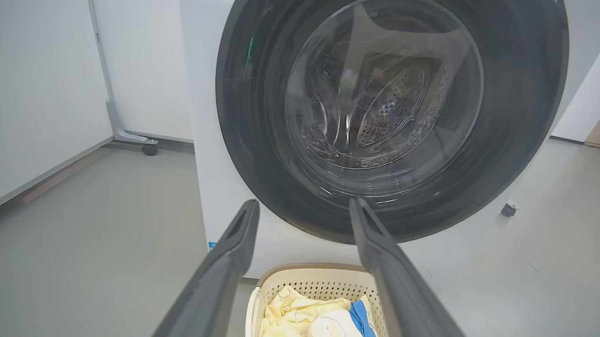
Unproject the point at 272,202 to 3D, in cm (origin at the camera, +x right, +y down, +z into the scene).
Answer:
(-4.1, 5.2, 36.0)

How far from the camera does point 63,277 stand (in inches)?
19.64

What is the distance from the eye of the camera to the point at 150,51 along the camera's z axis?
81.3 cm

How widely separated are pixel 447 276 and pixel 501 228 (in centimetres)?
42.1

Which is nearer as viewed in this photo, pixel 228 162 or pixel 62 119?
pixel 228 162

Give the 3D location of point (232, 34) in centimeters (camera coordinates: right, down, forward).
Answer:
(-7.2, -14.5, 24.6)

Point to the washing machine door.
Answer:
(389, 108)

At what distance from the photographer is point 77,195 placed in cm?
71.9

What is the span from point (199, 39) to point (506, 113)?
385 millimetres

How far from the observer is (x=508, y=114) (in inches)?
10.96

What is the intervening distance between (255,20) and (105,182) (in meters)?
0.85

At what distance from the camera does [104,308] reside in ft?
1.51

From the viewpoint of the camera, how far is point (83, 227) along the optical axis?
61.9 cm

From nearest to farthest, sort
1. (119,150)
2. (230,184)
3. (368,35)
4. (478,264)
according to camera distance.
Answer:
(368,35) < (230,184) < (478,264) < (119,150)

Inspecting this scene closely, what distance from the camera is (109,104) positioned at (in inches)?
36.31

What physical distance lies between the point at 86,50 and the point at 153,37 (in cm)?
24.9

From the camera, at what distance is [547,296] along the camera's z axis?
0.52 metres

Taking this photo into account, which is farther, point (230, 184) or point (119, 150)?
point (119, 150)
